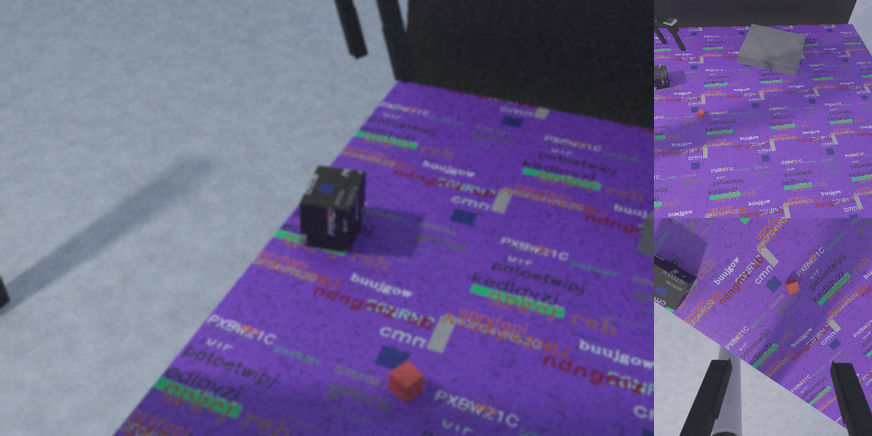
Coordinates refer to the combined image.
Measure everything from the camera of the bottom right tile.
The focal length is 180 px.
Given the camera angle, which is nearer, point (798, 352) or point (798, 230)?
point (798, 230)

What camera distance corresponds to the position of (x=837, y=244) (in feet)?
0.999

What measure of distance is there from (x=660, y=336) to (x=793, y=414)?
4.423 ft

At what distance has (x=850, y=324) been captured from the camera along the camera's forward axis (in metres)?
0.375

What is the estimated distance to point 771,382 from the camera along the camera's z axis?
156.1cm

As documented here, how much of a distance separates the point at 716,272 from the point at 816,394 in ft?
1.188

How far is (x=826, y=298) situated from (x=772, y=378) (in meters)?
0.208

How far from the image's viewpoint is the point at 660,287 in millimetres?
254

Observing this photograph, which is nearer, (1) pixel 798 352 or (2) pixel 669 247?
(2) pixel 669 247

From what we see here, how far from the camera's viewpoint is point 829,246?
304 millimetres

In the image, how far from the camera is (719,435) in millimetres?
424

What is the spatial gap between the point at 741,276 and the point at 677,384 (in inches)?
55.02

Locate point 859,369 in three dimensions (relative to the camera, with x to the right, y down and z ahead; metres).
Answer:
(0.237, 0.103, 0.432)

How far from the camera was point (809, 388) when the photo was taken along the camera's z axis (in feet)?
1.432

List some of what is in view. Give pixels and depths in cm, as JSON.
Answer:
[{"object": "cube", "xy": [792, 286], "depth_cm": 30.7}, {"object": "box", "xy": [661, 281], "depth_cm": 25.1}]

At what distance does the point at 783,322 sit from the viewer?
13.92 inches

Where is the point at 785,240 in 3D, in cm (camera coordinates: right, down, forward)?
(3.6, -13.9, 29.3)

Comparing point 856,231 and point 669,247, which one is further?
point 856,231
